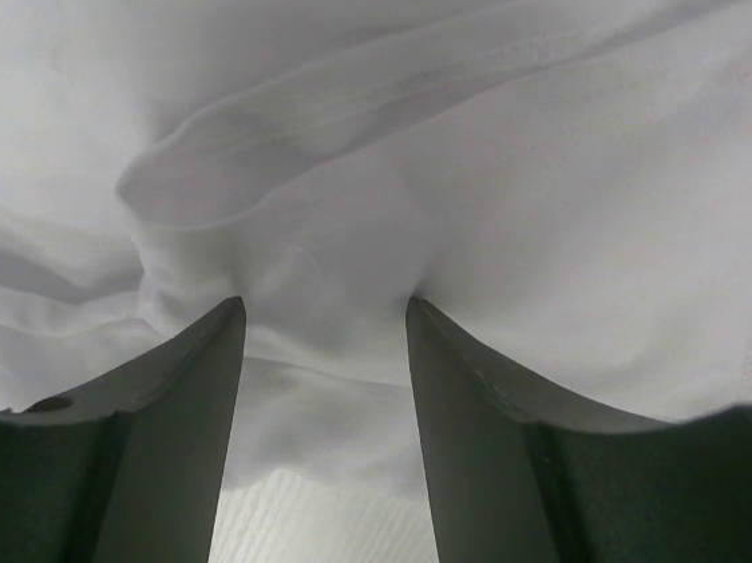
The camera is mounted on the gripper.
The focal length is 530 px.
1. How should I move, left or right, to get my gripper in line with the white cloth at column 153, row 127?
left
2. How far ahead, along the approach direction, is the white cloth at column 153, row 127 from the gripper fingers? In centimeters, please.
3.6
